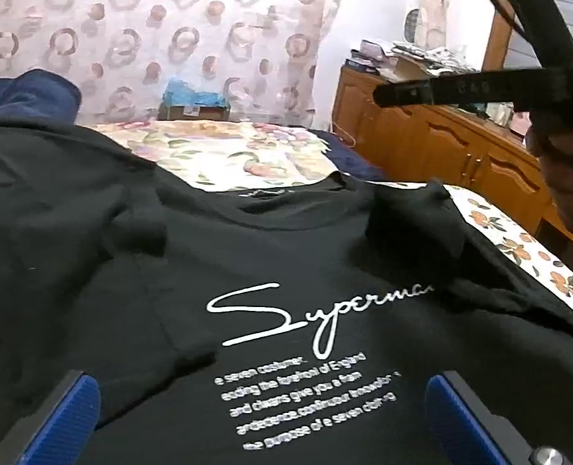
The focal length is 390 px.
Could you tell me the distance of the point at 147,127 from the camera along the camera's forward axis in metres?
1.283

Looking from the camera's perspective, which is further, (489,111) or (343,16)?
(343,16)

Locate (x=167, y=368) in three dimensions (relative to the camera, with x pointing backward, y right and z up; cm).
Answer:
(-18.9, -6.2, -7.1)

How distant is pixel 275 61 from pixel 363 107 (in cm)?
56.6

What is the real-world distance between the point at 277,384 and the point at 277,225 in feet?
0.533

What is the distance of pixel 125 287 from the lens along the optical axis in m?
0.216

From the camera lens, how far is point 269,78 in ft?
6.949

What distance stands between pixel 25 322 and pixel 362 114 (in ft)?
7.323

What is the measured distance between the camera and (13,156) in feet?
0.647

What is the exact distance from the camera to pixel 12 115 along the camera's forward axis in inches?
8.44

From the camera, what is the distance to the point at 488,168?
141.9 centimetres

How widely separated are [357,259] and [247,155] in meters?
0.986

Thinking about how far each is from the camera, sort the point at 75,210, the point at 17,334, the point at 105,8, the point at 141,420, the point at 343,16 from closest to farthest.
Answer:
1. the point at 17,334
2. the point at 141,420
3. the point at 75,210
4. the point at 105,8
5. the point at 343,16

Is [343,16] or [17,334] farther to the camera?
[343,16]

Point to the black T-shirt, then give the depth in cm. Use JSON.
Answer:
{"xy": [279, 348], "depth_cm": 22.4}

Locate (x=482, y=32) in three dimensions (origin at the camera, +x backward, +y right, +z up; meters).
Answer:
(-1.735, 1.076, 1.105)

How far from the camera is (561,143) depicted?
18.7cm

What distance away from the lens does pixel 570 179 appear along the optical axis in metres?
0.195
